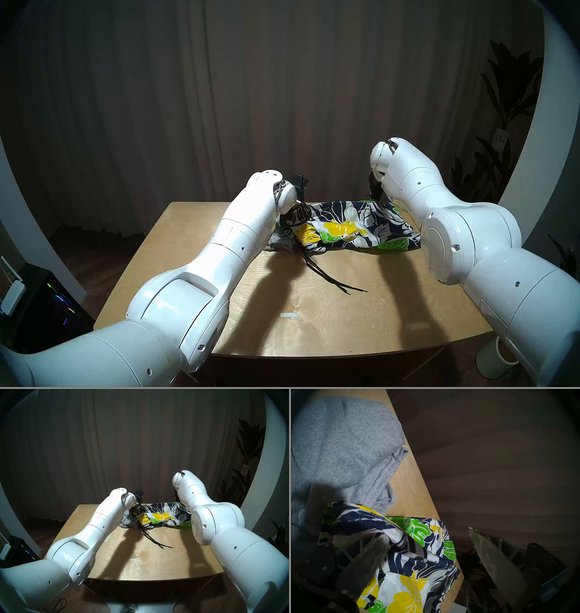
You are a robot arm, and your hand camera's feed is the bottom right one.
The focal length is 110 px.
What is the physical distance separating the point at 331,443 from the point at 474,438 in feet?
2.314

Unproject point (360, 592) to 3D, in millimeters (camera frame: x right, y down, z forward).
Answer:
(-48, 61, 58)

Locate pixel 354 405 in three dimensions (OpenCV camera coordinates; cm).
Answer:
(-10.9, -13.1, 11.4)

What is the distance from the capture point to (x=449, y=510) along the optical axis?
1.079 meters

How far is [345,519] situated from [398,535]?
0.171 ft

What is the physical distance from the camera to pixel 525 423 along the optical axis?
1.430 feet

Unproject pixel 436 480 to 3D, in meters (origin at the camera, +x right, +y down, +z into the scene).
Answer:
(0.024, -0.174, 0.944)

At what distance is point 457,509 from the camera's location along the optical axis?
1.013m

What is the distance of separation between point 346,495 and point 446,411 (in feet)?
2.403

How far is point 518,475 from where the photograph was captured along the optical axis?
1.980ft

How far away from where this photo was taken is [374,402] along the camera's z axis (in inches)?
5.84

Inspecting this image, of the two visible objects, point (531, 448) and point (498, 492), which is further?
point (498, 492)

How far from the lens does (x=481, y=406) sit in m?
0.499

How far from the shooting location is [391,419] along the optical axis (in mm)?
169

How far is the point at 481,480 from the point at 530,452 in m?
0.339

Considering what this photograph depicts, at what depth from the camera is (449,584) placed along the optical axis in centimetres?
35.3

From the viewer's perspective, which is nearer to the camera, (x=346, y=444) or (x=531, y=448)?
(x=346, y=444)

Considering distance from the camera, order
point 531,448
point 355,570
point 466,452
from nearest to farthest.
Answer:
point 355,570 → point 531,448 → point 466,452

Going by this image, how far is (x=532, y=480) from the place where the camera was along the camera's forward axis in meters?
0.568

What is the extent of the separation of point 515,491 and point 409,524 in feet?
2.427

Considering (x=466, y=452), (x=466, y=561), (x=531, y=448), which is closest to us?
(x=531, y=448)

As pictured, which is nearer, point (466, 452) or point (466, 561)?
point (466, 452)

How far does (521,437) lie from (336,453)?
29.46 inches
